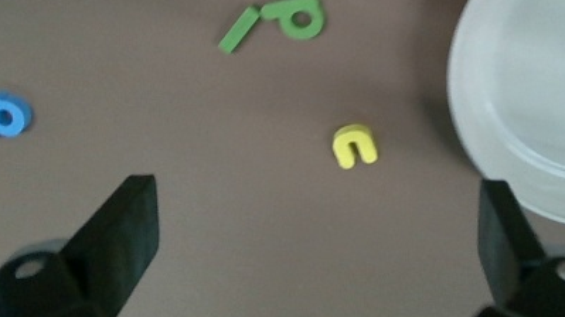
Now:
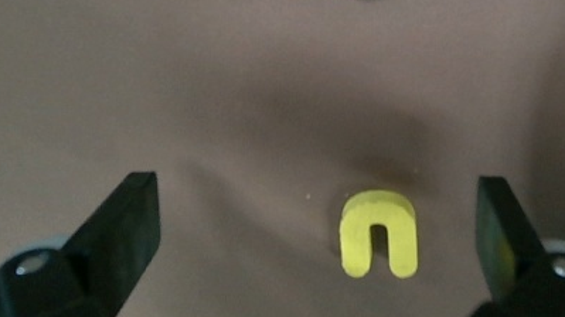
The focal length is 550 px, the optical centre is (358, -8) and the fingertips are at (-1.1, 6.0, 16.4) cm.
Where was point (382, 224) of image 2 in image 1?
[354, 141]
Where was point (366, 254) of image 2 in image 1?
[349, 157]
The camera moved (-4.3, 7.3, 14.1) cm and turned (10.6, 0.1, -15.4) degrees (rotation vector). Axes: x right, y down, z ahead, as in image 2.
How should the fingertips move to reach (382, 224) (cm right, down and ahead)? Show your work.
Same point in image 1: (354, 141)
Lens distortion: small
With the camera's turn undone = (354, 141) rotated by (-10.6, -0.1, 15.4) degrees = (296, 249)
Shift in x = 296 - 382 = -86 px
Pixels from centre = 296 - 358 = -62 px
Depth = (focal length × move right - pixels from centre × move ahead) / shift = (550 × (-4.3) - (-62) × 14.1) / (-86) = (-2365 - (-874.2)) / (-86) = -1490.8 / (-86) = 17.3 cm
Right of the camera = (x - centre x) × depth / focal length = (382 - 358) × 17.3 / 550 = 0.8 cm
Down from the camera = (y - centre y) × depth / focal length = (224 - (-8)) × 17.3 / 550 = 7.3 cm
From the fingertips = (right, down, depth) - fingertips = (0.8, 7.3, 17.3) - (-1.1, 6.0, 16.4) = (1.9, 1.3, 0.9) cm
Between the fingers? maybe
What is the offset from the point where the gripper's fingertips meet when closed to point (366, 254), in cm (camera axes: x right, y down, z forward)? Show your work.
Same point in image 1: (349, 157)
Lens distortion: small
With the camera's turn undone = (349, 157) rotated by (-10.6, -0.1, 15.4) degrees = (286, 265)
Shift in x = 286 - 366 = -80 px
Pixels from centre = 286 - 358 = -72 px
Depth = (focal length × move right - pixels from centre × move ahead) / shift = (550 × (-4.3) - (-72) × 14.1) / (-80) = (-2365 - (-1015.2)) / (-80) = -1349.8 / (-80) = 16.9 cm
Right of the camera = (x - centre x) × depth / focal length = (366 - 358) × 16.9 / 550 = 0.2 cm
Down from the camera = (y - centre y) × depth / focal length = (254 - (-8)) × 16.9 / 550 = 8.1 cm
From the fingertips = (right, down, depth) - fingertips = (0.2, 8.1, 16.9) - (-1.1, 6.0, 16.4) = (1.3, 2.1, 0.5) cm
Between the fingers? no
